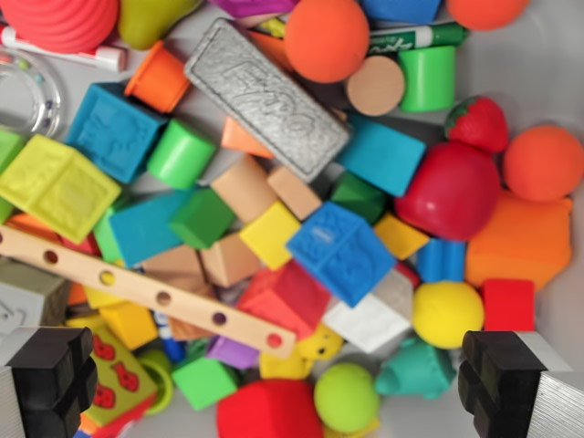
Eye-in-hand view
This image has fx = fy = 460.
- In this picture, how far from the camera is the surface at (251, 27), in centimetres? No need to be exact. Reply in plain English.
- The surface at (251, 27) is at a depth of 36 centimetres.
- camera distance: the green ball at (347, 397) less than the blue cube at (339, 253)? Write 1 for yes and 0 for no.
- 0
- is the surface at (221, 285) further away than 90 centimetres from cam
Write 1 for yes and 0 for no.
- 0
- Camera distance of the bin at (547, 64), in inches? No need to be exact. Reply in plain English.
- Along the camera's viewing axis, the bin at (547, 64) is 15 inches out.
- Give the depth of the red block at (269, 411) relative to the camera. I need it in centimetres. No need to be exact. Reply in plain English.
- From where the picture was taken, the red block at (269, 411) is about 41 centimetres away.
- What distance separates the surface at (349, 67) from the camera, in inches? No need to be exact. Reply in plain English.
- The surface at (349, 67) appears at a camera distance of 13 inches.
